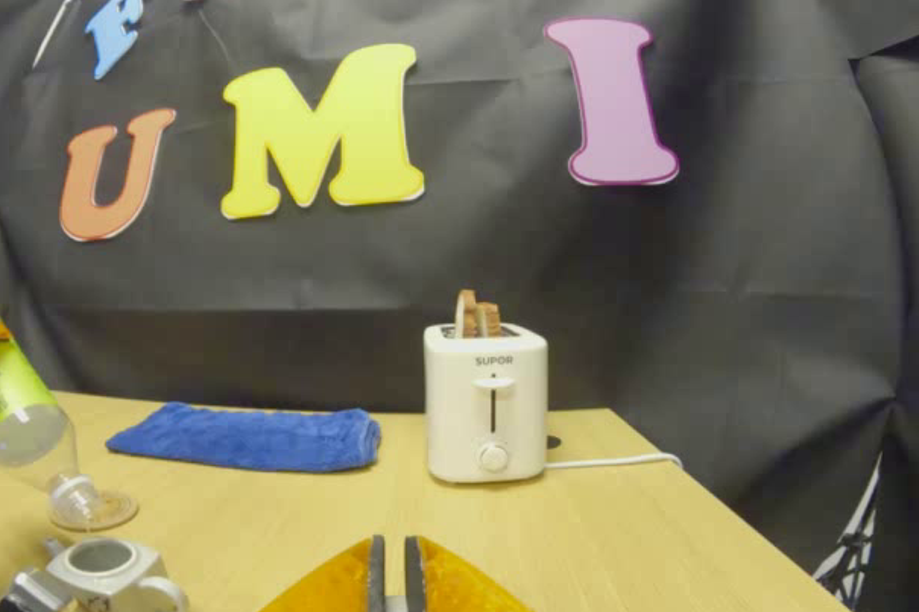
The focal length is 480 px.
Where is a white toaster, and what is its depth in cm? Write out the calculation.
Pixel: (482, 371)
Edge pixels: (425, 404), (545, 401)
Apparent span = sqrt((545 - 425)^2 + (404 - 401)^2) = 120 px
True span ≈ 12.1 cm
Depth = focal length * true span / apparent span = 480 * 12.1 / 120 = 48.4 cm
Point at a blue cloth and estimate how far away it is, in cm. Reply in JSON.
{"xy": [233, 439], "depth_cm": 57.6}
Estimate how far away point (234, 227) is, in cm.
76.2
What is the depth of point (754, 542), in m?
0.271
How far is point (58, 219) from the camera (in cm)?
86.5
